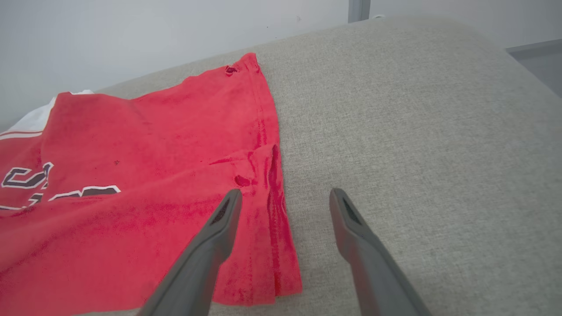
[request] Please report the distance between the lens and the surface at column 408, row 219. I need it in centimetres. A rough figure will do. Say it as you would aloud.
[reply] Fourteen centimetres.
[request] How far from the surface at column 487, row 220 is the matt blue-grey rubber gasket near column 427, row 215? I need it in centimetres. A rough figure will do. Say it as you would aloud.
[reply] Not visible.
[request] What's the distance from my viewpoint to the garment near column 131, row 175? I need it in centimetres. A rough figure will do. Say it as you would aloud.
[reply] Nineteen centimetres.
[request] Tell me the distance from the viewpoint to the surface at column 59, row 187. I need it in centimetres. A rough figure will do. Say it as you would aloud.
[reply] Nineteen centimetres.
